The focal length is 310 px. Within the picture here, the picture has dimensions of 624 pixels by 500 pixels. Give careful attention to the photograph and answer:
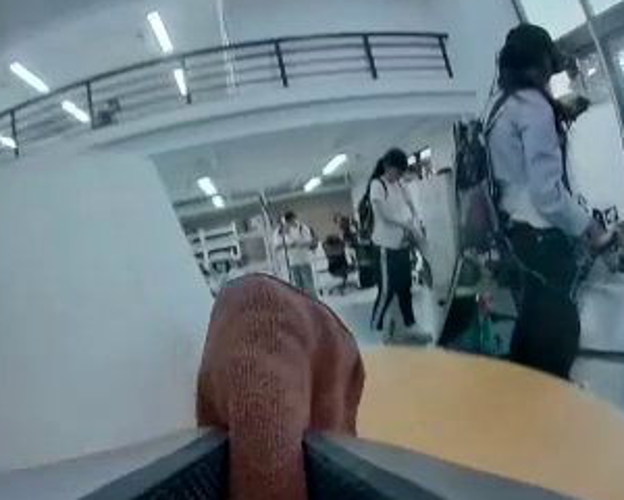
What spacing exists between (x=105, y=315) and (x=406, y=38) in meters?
4.838

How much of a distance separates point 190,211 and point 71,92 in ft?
7.545

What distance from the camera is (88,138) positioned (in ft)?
10.003

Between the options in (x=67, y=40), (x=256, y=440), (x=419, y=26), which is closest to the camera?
(x=256, y=440)

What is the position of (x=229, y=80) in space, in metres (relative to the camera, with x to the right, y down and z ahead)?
(-0.956, -2.089, 3.524)

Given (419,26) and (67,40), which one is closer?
(67,40)

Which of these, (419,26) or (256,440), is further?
(419,26)

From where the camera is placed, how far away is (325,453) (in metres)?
0.082

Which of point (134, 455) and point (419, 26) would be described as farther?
point (419, 26)

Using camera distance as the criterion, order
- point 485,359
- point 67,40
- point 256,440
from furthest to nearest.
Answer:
point 67,40 → point 485,359 → point 256,440

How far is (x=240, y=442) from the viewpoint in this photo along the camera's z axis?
3.45 inches

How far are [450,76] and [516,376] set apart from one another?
464.6cm

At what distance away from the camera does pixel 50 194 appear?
12.7 centimetres

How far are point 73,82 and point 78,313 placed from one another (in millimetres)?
4837

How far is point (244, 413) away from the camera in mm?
92

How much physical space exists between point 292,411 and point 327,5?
4808 millimetres

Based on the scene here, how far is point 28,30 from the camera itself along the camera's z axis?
8.415ft

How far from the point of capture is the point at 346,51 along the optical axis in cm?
370.7

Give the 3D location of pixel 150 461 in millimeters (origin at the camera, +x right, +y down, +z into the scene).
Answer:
(-41, 55, 64)

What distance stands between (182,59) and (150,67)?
0.403m

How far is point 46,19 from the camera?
8.509ft

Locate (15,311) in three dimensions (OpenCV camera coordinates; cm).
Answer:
(-12.9, 2.5, 10.0)

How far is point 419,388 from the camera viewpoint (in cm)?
50.2
